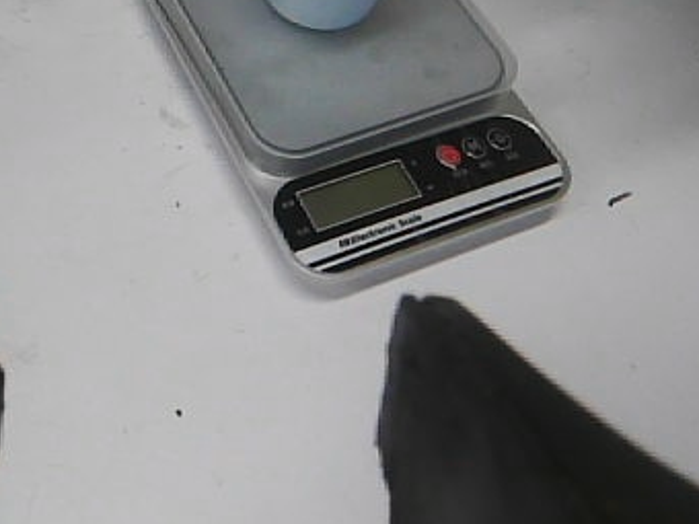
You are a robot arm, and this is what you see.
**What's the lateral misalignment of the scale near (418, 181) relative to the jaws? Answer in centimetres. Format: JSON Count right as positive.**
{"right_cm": 9.7}

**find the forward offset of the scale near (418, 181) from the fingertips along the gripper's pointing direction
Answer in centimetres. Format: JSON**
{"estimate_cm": 32.0}

